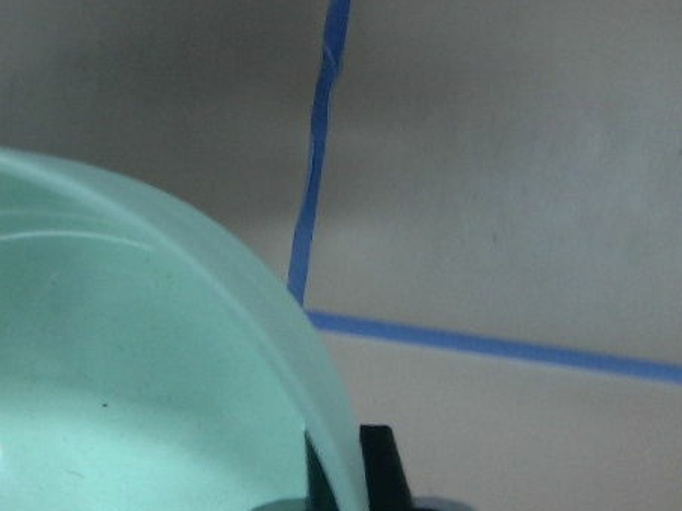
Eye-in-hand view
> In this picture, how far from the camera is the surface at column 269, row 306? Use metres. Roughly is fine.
Somewhere near 0.15 m.
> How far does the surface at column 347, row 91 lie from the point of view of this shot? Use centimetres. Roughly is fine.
About 34 cm from the camera.
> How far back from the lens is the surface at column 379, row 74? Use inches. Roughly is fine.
13 in or so.
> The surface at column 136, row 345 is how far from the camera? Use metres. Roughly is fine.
It's 0.18 m away.
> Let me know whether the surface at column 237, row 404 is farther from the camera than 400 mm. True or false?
false
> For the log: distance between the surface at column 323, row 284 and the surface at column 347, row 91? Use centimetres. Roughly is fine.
About 10 cm, straight-line.
